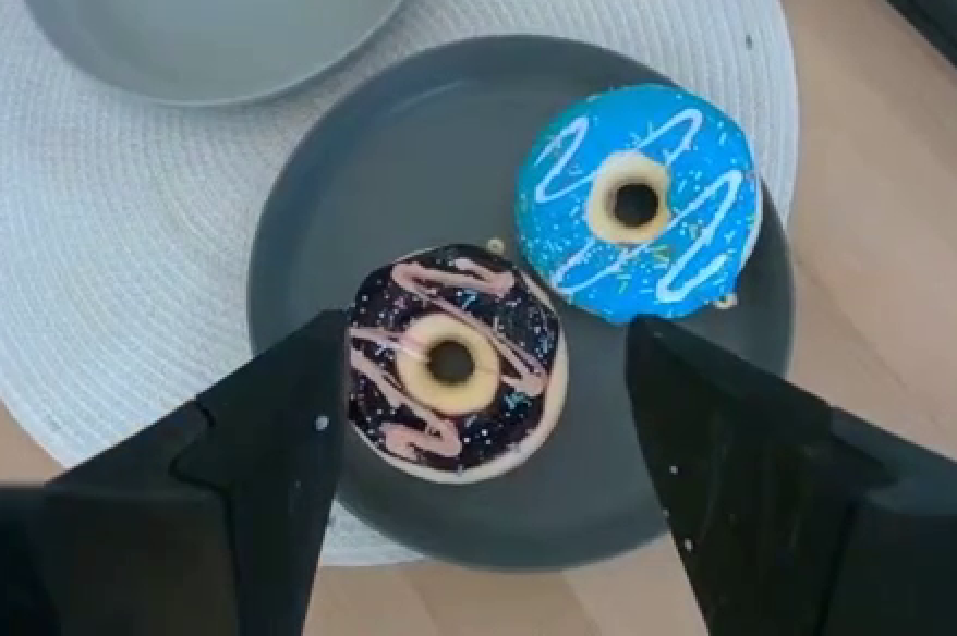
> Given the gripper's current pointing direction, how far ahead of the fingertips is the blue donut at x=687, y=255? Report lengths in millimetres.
117 millimeters.
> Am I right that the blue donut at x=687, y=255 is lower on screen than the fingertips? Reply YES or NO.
NO.
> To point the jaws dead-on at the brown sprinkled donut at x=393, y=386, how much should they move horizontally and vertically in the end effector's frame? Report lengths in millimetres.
Left 20 millimeters and down 72 millimeters.
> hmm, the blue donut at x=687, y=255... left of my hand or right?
Right.
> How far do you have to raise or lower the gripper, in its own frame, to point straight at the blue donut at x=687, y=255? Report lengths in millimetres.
Down 29 millimeters.
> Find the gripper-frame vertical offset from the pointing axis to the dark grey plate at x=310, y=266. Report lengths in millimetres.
Down 48 millimeters.
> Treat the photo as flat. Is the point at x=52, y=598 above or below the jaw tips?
Below.
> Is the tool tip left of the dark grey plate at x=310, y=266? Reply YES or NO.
NO.
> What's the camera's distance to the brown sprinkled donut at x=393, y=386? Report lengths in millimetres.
235 millimeters.
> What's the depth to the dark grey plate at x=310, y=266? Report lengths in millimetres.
270 millimeters.
